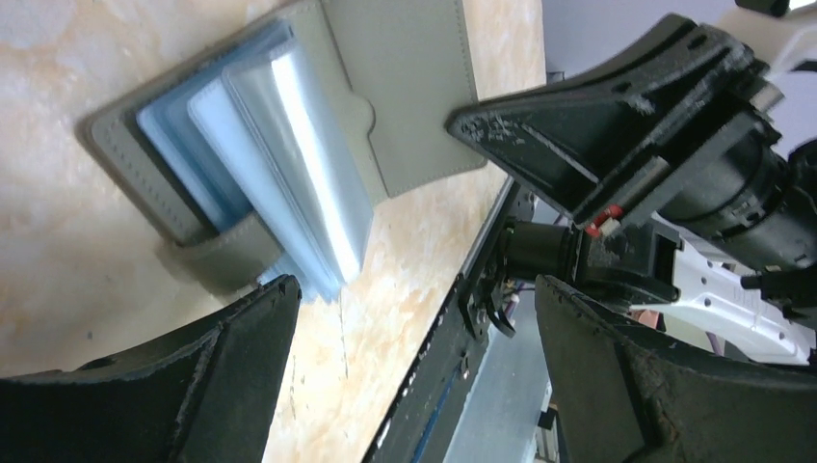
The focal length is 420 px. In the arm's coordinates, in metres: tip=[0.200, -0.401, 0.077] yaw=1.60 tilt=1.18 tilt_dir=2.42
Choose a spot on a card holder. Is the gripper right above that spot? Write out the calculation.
Card holder: pixel (389, 63)
Where the gripper would land: (336, 273)
Offset right in the image ≈ 0.036 m
Offset up in the image ≈ 0.089 m
Image right, in the arm's axes = (cos(yaw), sin(yaw)) = (cos(1.60), sin(1.60)) = (-0.029, 1.000)
Image up, in the arm's axes = (-sin(yaw), cos(yaw)) = (-1.000, -0.029)
Move = offset right × image right + offset up × image up = 0.036 × (-0.029, 1.000) + 0.089 × (-1.000, -0.029) = (-0.090, 0.033) m
Goal = tip + move = (0.200, -0.401) + (-0.090, 0.033) = (0.110, -0.368) m
Length of the move = √((-0.090)² + 0.033²) = 0.096 m
Lined up (within 0.02 m)? 0.096 ≥ 0.02, so no
